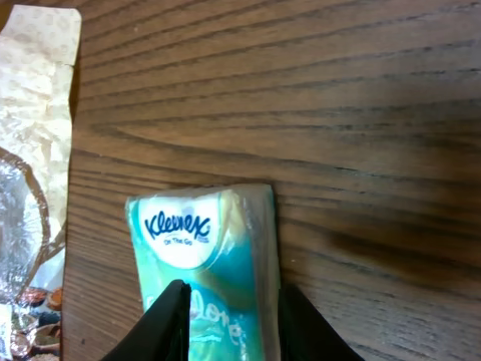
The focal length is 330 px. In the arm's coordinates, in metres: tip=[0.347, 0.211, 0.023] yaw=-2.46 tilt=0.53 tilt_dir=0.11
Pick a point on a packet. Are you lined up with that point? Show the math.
Packet: pixel (201, 230)
Going straight down, the gripper lands at: (249, 291)
Error right in the image: about -0.014 m
Error up in the image: about 0.018 m
Image right, in the arm's axes = (cos(yaw), sin(yaw)) = (cos(-2.46), sin(-2.46)) = (-0.777, -0.630)
Image up, in the arm's axes = (-sin(yaw), cos(yaw)) = (0.630, -0.777)
Move = error right * image right + error up * image up = -0.014 * (-0.777, -0.630) + 0.018 * (0.630, -0.777) = (0.022, -0.005) m
Goal = tip + move = (0.347, 0.211) + (0.022, -0.005) = (0.369, 0.206) m
Distance to move = sqrt(0.022^2 + (-0.005)^2) = 0.023 m
Lined up (within 0.02 m)? 0.023 >= 0.02, so no
